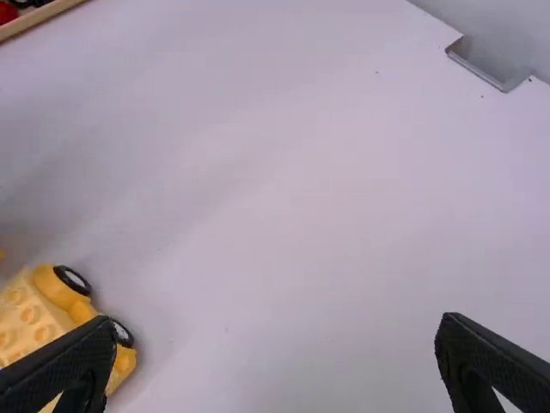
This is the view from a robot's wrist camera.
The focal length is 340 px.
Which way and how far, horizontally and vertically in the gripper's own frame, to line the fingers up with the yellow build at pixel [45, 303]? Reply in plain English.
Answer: Move 0.133 m left and 0.058 m down.
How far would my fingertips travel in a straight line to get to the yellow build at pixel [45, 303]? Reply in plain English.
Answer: My estimate: 0.164 m.
